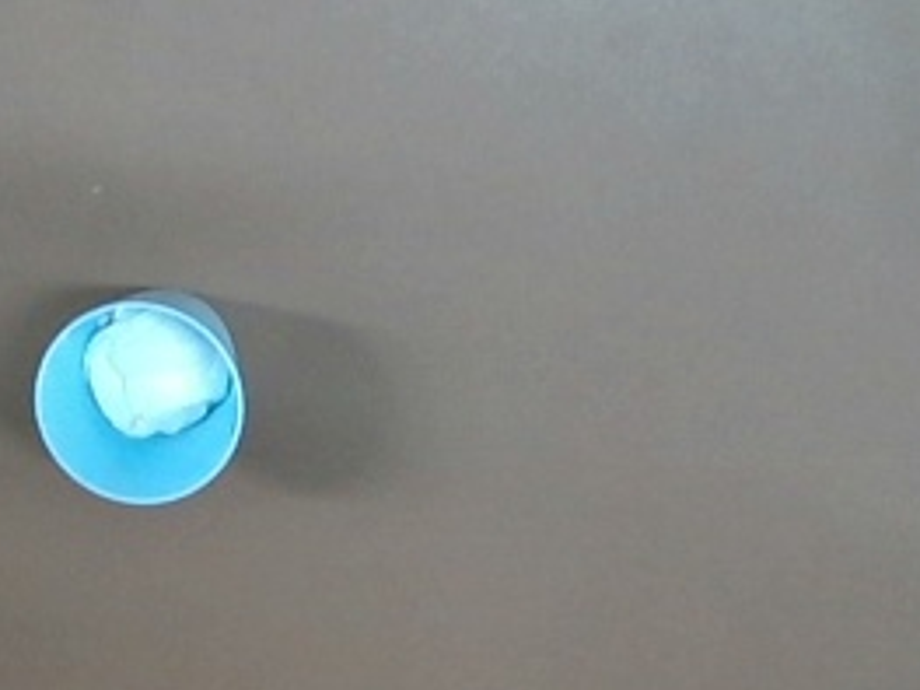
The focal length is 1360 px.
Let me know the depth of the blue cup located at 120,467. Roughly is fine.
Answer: 54 centimetres
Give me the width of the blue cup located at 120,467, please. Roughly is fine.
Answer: 8 centimetres
